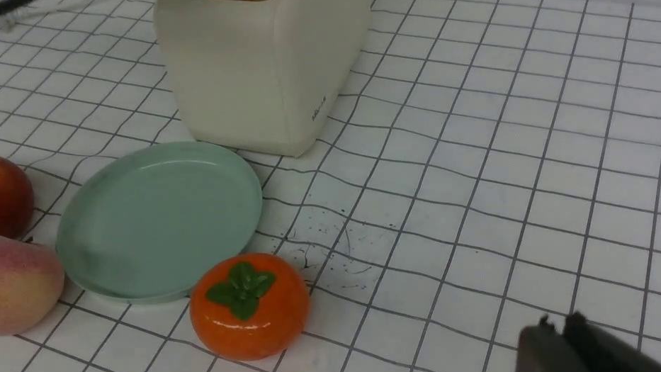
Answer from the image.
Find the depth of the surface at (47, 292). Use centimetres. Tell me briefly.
Around 51.3 cm.
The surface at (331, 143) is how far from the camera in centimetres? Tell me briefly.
Close to 64.8 cm.
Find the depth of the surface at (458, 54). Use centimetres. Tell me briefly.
72.4 cm.
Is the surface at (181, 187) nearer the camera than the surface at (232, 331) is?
No
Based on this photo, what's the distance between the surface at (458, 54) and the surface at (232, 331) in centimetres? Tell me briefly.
I get 42.6 cm.
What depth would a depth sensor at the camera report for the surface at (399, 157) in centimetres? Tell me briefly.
62.3 cm or so.
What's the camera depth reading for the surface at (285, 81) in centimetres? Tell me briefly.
It's roughly 54.4 cm from the lens.
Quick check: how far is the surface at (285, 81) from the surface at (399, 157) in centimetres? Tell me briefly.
I get 14.4 cm.
